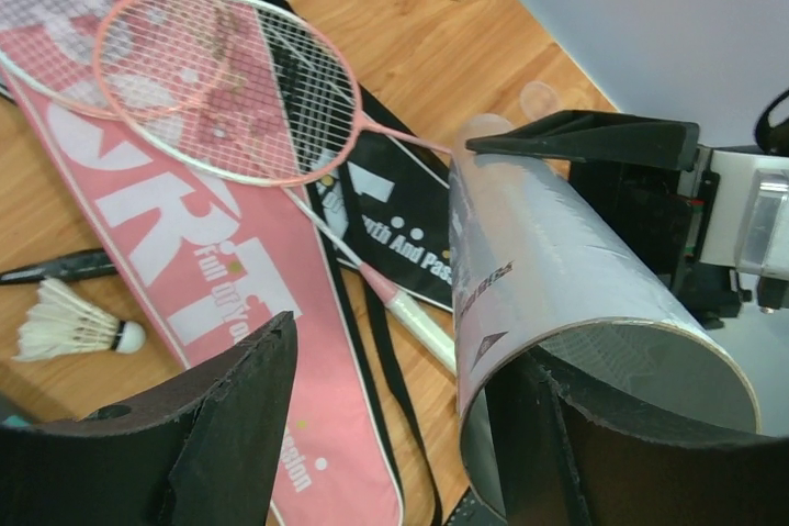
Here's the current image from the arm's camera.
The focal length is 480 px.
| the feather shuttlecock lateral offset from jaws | Left 24 cm |
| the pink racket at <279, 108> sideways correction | Left 11 cm |
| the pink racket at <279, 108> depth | 47 cm |
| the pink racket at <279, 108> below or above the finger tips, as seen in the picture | Above |
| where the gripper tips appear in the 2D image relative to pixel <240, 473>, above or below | Above |
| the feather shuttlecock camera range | 36 cm |
